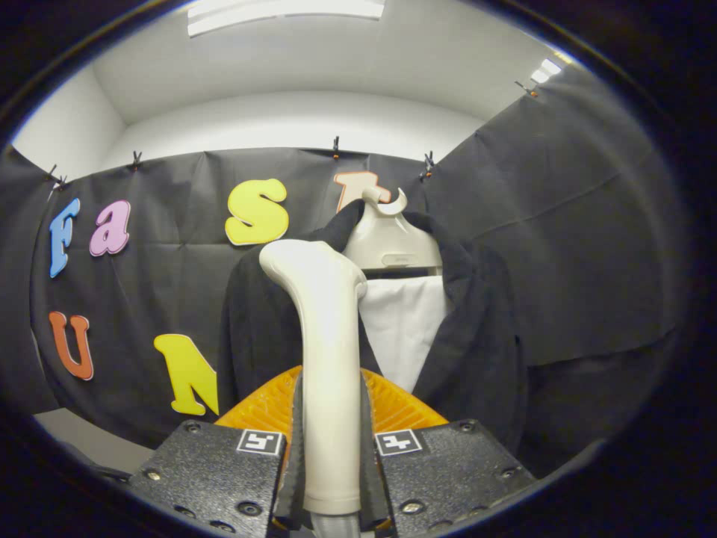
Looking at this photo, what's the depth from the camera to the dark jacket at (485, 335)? about 11 in
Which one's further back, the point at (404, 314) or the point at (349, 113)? the point at (349, 113)
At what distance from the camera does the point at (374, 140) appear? about 47 in
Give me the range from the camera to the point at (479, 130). about 22 in
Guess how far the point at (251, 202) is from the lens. about 26 in
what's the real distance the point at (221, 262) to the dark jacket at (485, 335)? about 26 in
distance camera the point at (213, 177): about 25 in
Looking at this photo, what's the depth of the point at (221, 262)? about 23 in
